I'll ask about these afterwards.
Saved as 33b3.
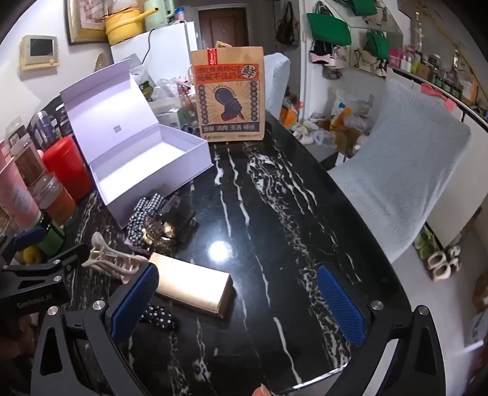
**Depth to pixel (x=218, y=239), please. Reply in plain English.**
Seen from the camera, pixel (x=218, y=239) lies at a depth of 26.3 cm.

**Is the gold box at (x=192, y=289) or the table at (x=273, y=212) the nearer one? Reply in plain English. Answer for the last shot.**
In the depth comparison of the gold box at (x=192, y=289) and the table at (x=273, y=212), the closer one is the gold box.

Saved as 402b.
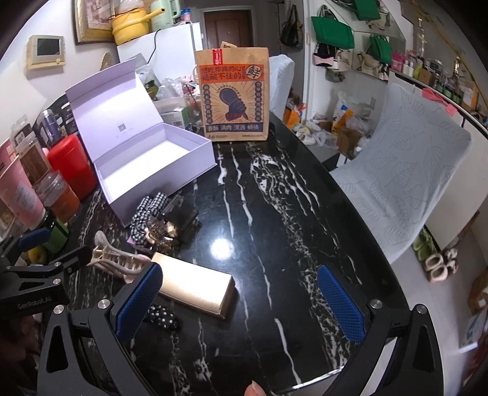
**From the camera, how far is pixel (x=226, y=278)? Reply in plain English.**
The distance from the camera to pixel (x=226, y=278) is 18.3 cm.

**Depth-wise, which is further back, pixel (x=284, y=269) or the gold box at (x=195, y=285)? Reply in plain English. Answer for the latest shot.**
Ranking pixel (x=284, y=269) and the gold box at (x=195, y=285) by depth, the farther comes out as pixel (x=284, y=269).

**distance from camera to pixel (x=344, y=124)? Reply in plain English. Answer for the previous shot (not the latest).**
The camera is separated from pixel (x=344, y=124) by 169.6 cm.

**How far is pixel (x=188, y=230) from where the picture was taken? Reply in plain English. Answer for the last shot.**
In camera coordinates, pixel (x=188, y=230) has a depth of 27.6 cm.

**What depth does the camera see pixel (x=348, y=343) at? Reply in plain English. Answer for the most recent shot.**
Along the camera's viewing axis, pixel (x=348, y=343) is 14.8 cm out.

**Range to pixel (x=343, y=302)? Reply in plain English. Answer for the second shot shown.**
Relative to the camera, pixel (x=343, y=302) sits at a depth of 7.2 cm.

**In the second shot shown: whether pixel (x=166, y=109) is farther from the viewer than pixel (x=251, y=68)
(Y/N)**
Y

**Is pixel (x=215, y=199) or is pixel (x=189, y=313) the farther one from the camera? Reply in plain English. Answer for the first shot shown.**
Measured from the camera, the farther of pixel (x=215, y=199) and pixel (x=189, y=313) is pixel (x=215, y=199).

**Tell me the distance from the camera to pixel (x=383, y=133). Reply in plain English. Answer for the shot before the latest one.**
The camera's distance to pixel (x=383, y=133) comes out to 61.3 cm.

